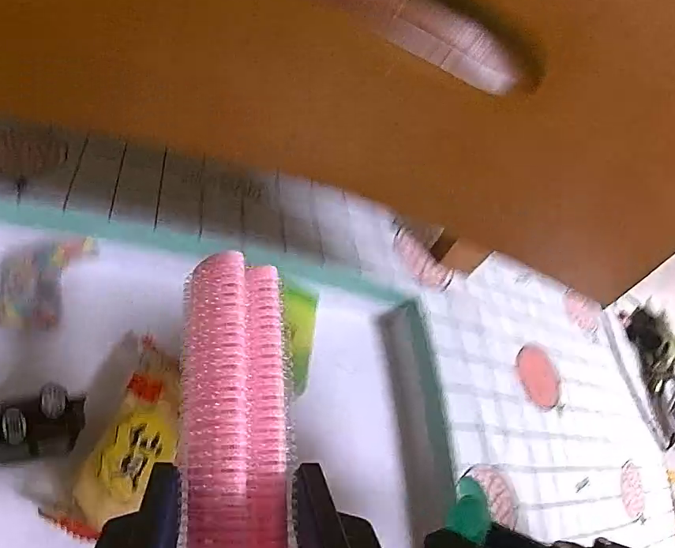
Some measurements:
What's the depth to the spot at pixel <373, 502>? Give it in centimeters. around 24.4 cm
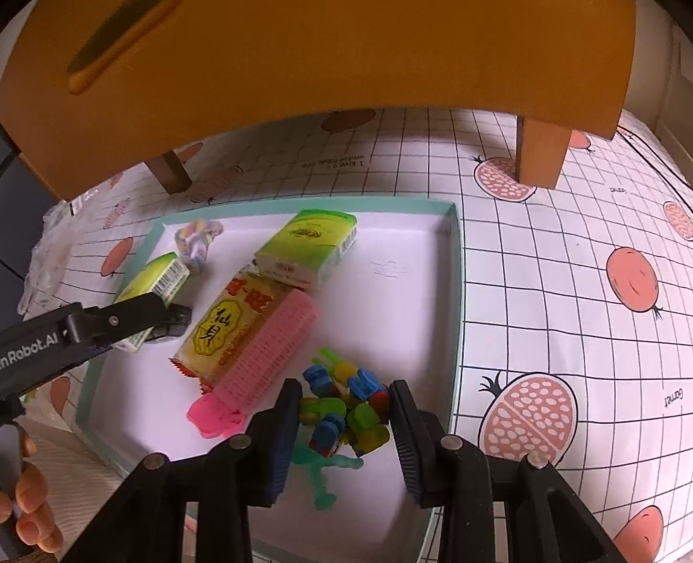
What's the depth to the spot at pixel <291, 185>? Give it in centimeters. around 28.4 cm
